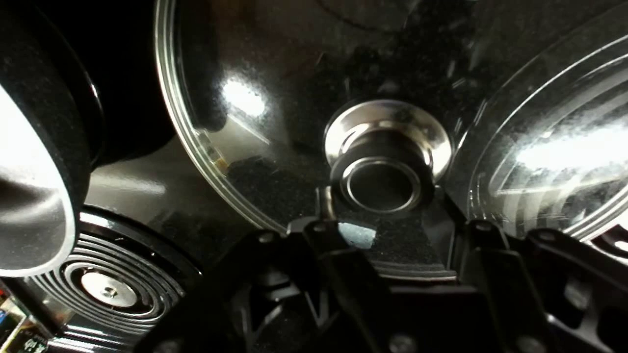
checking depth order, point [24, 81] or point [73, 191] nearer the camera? Point [24, 81]
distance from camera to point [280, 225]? Approx. 27.0 cm
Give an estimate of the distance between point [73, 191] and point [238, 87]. Approx. 10.6 cm
